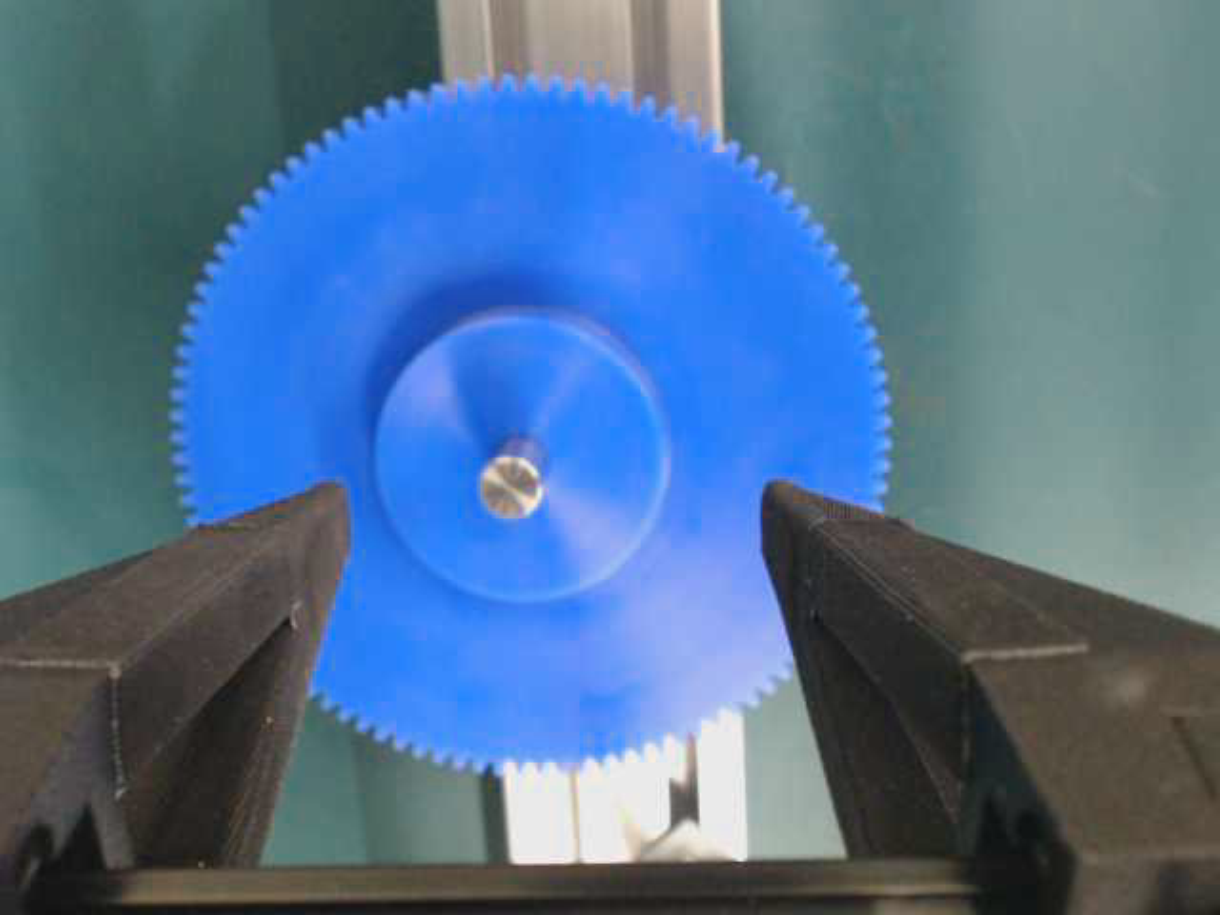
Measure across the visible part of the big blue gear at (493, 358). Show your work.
True size ≈ 15.7 cm
Endpoints: (327, 134), (748, 700)
Size in pixels = √((748 - 327)² + (700 - 134)²) = 705 px
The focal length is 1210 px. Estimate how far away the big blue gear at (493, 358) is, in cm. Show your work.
Depth = focal length · true size / size in pixels = 1210 · 15.7 / 705 = 26.9 cm
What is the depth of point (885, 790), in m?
0.128
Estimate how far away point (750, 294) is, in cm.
25.9
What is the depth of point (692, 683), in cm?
28.1
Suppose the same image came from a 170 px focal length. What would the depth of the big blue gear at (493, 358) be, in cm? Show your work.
Depth = focal length · true size / size in pixels = 170 · 15.7 / 705 = 3.8 cm
